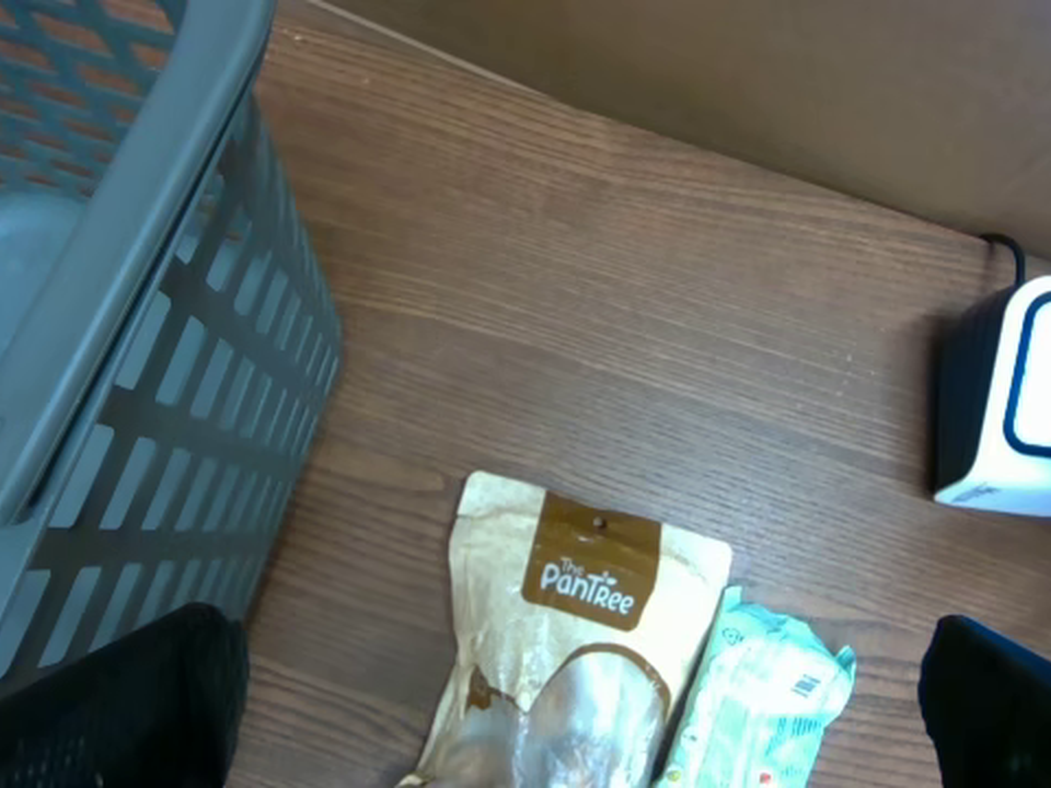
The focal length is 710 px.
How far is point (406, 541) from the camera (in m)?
0.401
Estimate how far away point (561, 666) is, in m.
0.356
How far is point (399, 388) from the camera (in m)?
0.420
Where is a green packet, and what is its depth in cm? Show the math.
Location: (774, 686)
Edges: (693, 685), (823, 732)
Apparent size = sqrt((823 - 693)**2 + (732 - 685)**2) = 138 px
Physical size ~ 7.4 cm
Distance from the camera = focal length * physical size / apparent size = 710 * 7.4 / 138 = 38.1 cm
